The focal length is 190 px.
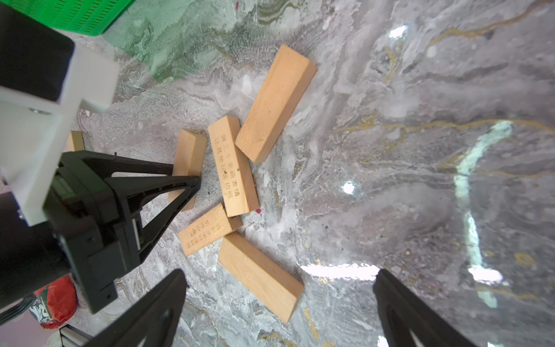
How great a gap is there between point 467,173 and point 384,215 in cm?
4.4

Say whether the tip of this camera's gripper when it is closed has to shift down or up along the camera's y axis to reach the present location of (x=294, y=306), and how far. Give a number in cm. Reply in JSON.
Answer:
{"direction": "down", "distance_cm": 3.9}

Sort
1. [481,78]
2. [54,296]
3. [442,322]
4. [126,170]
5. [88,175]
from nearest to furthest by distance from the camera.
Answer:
[442,322] → [481,78] → [88,175] → [126,170] → [54,296]

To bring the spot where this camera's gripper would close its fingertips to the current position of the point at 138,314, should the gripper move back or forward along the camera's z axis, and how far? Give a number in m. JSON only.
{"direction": "back", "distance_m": 0.028}

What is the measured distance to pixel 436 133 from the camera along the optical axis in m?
0.102

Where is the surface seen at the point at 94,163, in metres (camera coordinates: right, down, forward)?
(-0.142, -0.005, 0.151)

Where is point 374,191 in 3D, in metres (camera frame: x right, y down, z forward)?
(0.060, 0.012, 0.119)

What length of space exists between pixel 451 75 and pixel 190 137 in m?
0.188

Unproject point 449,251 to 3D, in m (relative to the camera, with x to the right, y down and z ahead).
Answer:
(0.091, 0.040, 0.103)

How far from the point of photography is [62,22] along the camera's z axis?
0.240 m

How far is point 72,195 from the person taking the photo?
0.113 meters

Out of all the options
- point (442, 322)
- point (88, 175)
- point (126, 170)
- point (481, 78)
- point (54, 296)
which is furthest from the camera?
point (54, 296)

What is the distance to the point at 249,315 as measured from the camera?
0.586 ft

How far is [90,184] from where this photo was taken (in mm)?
123

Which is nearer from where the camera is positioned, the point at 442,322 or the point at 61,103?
the point at 442,322

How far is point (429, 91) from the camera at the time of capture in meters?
0.103

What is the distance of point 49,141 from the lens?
9.3 cm

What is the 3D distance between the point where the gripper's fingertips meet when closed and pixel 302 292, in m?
0.063

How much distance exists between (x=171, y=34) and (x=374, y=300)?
28.8 centimetres

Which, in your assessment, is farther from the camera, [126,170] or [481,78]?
[126,170]

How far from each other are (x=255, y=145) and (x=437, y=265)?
0.128 metres

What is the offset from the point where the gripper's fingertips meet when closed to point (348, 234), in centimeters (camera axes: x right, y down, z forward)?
(4.6, -1.1, 3.4)

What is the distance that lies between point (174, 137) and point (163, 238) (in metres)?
0.119

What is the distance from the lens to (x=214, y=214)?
0.173 m

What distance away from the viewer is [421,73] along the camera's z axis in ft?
0.341

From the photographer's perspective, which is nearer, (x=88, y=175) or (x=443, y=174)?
(x=443, y=174)

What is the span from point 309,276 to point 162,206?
0.192 meters
